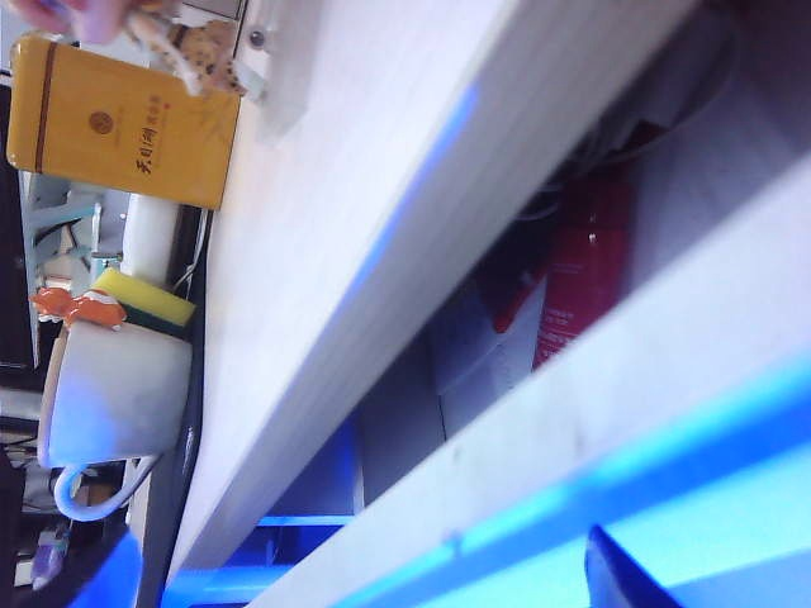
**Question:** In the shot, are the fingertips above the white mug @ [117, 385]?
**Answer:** No

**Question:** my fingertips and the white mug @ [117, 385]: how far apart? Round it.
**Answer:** Roughly 32 centimetres

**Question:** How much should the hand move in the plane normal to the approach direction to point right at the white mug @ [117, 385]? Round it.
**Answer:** 18 centimetres to the left / 15 centimetres down

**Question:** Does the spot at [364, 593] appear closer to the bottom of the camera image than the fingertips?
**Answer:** Yes

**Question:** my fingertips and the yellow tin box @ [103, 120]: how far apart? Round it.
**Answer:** Roughly 38 centimetres

